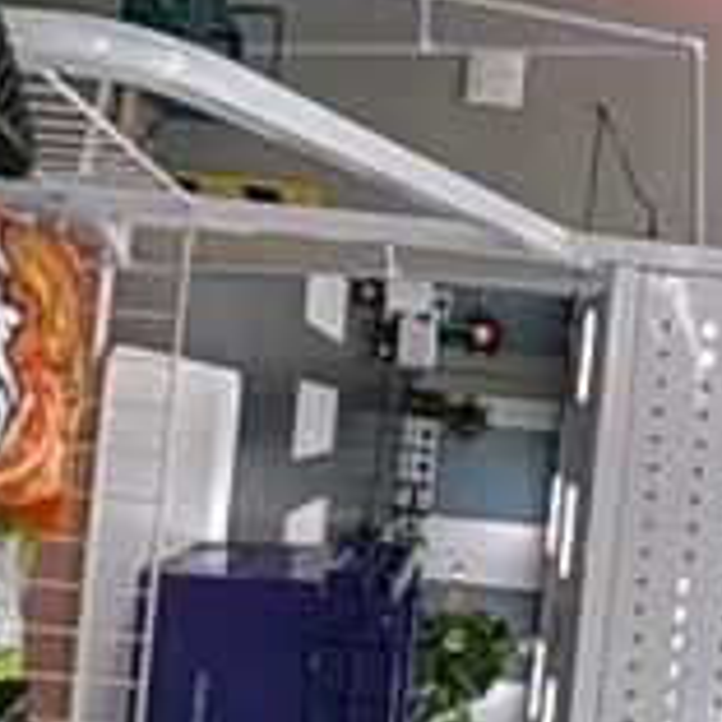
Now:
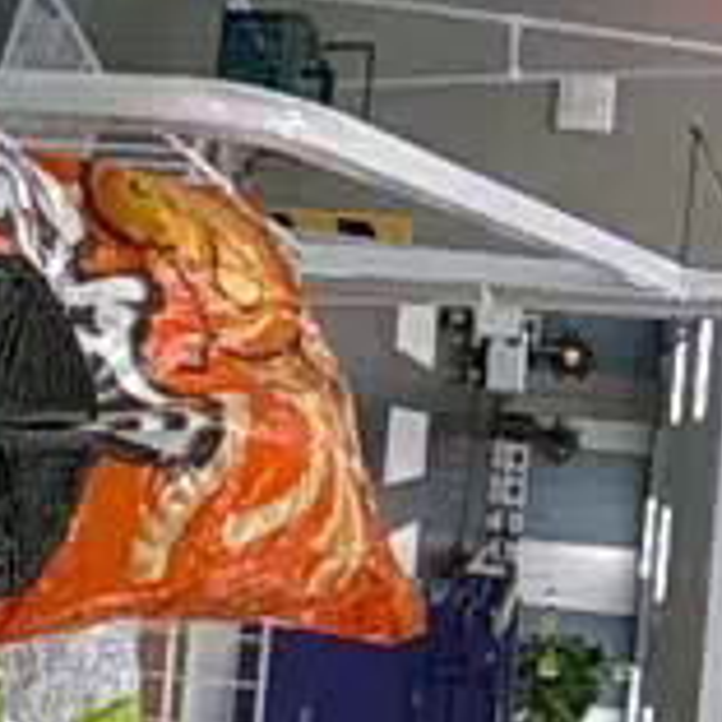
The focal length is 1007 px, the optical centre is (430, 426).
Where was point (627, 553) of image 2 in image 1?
[533, 529]
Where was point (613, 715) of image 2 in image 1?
[517, 688]
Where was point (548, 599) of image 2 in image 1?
[455, 575]
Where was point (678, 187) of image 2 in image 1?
[583, 165]
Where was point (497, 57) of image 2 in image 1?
[408, 28]
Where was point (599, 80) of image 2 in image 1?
[509, 56]
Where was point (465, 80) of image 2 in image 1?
[375, 50]
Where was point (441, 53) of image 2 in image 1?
[352, 21]
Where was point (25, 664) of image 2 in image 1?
out of view
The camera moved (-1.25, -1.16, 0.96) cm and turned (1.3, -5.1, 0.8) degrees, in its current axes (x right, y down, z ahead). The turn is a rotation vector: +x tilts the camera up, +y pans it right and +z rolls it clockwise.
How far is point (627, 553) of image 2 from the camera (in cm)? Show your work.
Same point in image 1: (533, 529)
Lens distortion: small
Without the rotation = (533, 529) rotated by (-1.3, 5.1, -0.8) degrees = (627, 552)
Disparity in y = 552 − 553 = -1 px, too small to triangulate
Estimated depth ≈ 822.8 cm
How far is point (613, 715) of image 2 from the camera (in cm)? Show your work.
Same point in image 1: (517, 688)
Lens distortion: small
Without the rotation = (517, 688) rotated by (-1.3, 5.1, -0.8) degrees = (613, 714)
Disparity in y = 714 − 715 = -1 px, too small to triangulate
Estimated depth ≈ 793.2 cm
